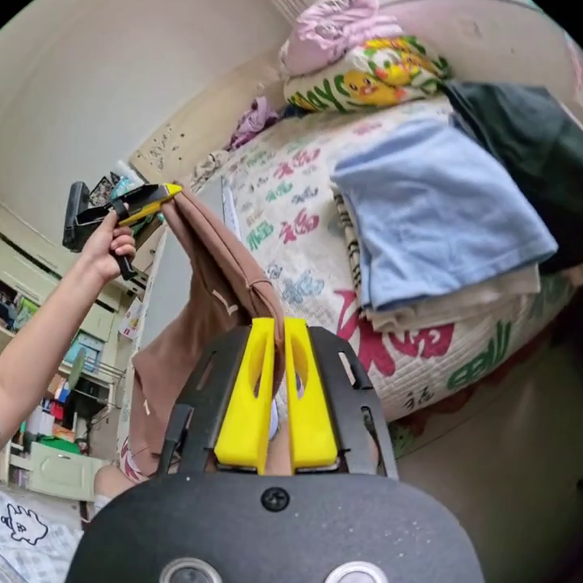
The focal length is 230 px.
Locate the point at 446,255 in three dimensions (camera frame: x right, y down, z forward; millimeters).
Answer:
(208, -53, 268)

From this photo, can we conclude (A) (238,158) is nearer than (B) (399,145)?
No

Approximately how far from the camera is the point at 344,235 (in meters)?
0.458

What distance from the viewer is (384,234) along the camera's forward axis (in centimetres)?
33.7

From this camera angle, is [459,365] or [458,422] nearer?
[459,365]

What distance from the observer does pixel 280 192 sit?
71.9cm

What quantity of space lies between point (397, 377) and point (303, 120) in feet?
5.098

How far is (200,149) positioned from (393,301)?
2.161 meters

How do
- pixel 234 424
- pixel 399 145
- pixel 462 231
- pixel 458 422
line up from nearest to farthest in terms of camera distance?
1. pixel 234 424
2. pixel 462 231
3. pixel 399 145
4. pixel 458 422

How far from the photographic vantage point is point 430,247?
28.4 cm

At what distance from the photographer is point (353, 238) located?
0.420 m

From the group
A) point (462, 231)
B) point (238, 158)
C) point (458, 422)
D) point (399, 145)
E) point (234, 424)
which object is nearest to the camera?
point (234, 424)

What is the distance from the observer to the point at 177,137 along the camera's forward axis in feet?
5.385

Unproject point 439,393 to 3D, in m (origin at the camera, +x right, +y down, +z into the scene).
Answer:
(0.239, 0.152, 0.296)

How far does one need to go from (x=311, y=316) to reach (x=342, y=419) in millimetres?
322

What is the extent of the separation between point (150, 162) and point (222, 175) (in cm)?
100.1

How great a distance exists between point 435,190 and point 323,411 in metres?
0.357

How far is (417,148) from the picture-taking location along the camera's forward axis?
0.333m

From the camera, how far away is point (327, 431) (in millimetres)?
61

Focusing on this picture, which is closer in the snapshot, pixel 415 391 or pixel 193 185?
pixel 415 391

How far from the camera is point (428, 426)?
52.2cm

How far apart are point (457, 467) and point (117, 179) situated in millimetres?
2822

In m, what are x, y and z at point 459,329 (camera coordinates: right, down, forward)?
(0.233, 0.045, 0.265)
